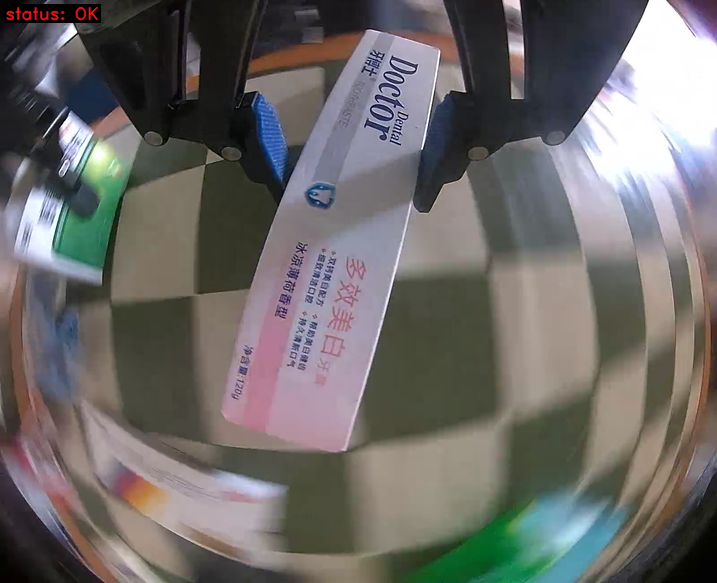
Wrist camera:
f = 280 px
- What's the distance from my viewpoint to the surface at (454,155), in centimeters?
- approximately 7.1 cm
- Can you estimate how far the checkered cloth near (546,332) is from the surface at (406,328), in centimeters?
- approximately 9.2 cm
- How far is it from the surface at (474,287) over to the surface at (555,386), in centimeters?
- approximately 9.1 cm
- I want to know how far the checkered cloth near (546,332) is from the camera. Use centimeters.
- approximately 13.8 cm
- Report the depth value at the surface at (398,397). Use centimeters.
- approximately 13.3 cm
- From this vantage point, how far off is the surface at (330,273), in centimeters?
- approximately 8.4 cm
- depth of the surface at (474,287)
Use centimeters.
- approximately 14.2 cm
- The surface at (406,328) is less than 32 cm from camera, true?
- yes
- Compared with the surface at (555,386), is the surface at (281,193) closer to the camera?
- yes
